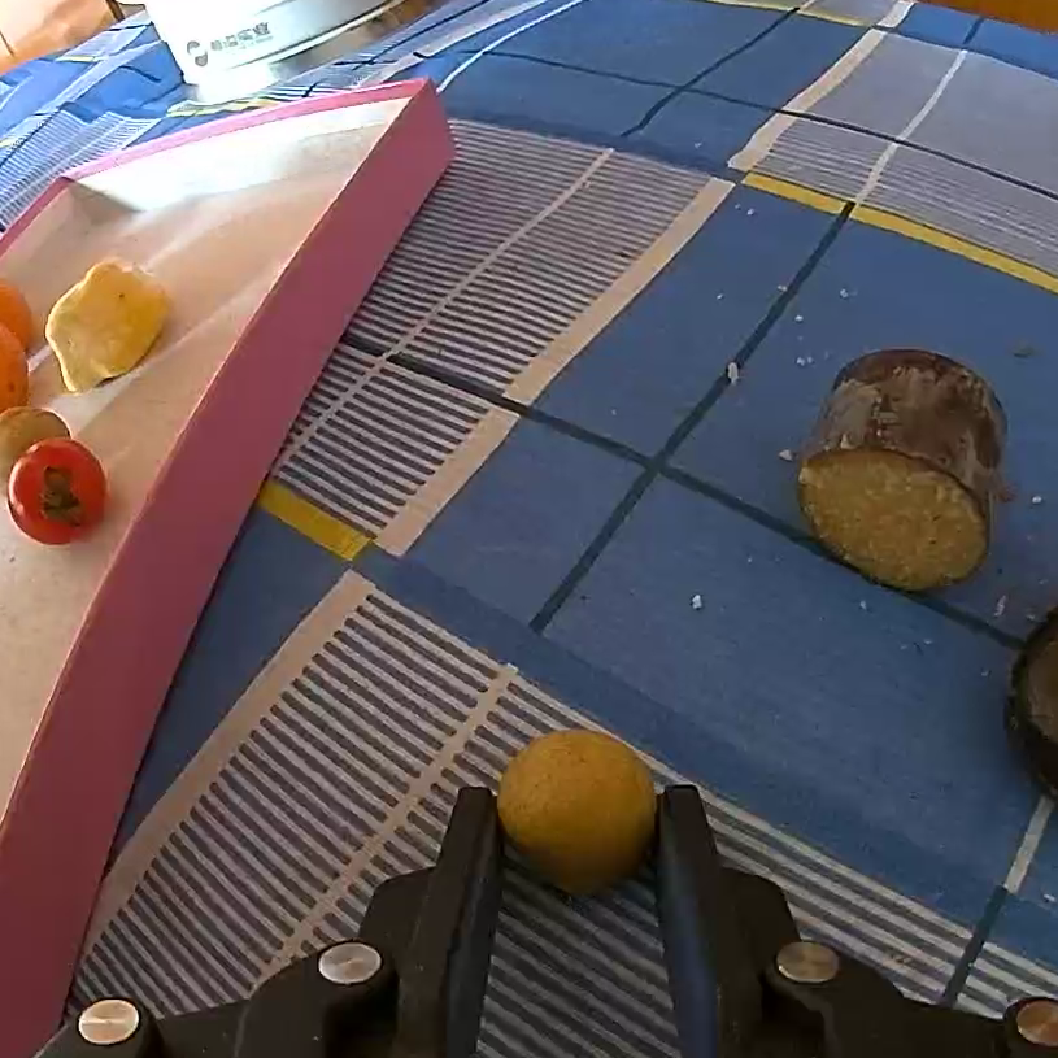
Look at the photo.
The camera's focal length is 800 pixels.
[request] Which way, right or left in the image, would the cut dark-skinned chunk be shoved if the red fruit at <57, 491> were pushed straight into it?
[reply] right
[request] Of the cut dark-skinned chunk or the red fruit at <57, 491>, which one would someone be wrong to call the one on the right in this photo?
[reply] the red fruit
